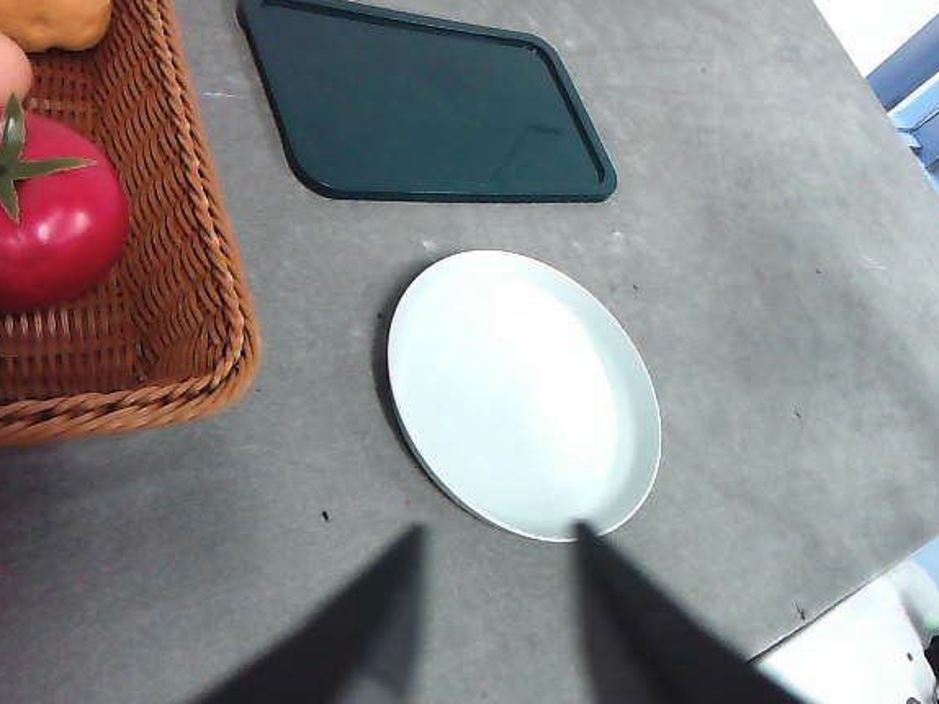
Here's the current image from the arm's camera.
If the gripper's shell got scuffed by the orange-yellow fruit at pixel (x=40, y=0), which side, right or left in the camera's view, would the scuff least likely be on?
right
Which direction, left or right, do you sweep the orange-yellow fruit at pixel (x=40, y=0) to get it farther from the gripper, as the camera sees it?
left
